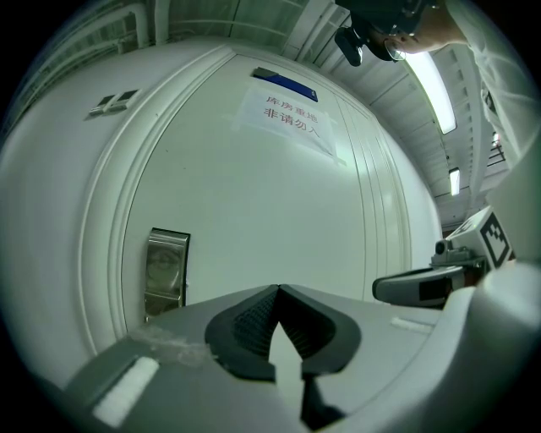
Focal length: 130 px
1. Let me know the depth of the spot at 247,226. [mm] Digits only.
227
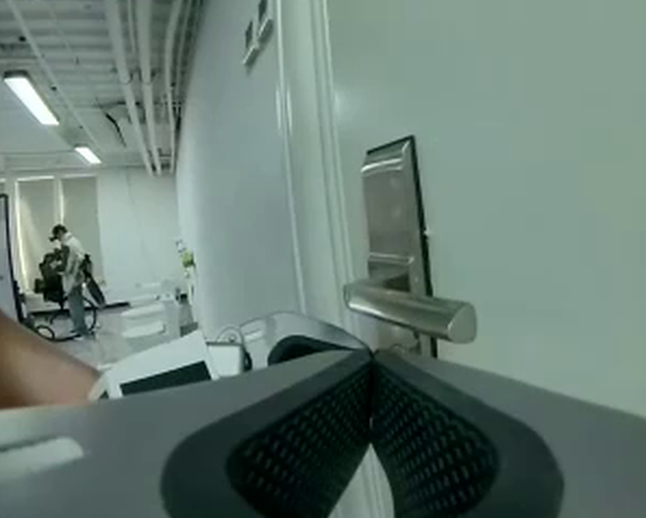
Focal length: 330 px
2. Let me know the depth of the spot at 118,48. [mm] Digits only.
1612
